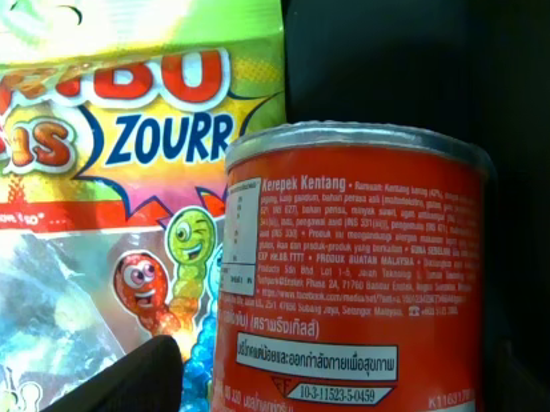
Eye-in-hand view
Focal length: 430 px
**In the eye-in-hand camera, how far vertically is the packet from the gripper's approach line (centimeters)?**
Offset is 5.4 centimetres up.

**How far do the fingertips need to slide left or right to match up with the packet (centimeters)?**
That's 6.8 centimetres to the left.

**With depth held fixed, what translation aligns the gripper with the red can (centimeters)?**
Needs 0.4 centimetres to the right and 1.8 centimetres up to point at the red can.

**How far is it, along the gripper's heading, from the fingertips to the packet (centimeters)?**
Close to 5.6 centimetres.

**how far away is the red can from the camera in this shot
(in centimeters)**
That's 7.6 centimetres.

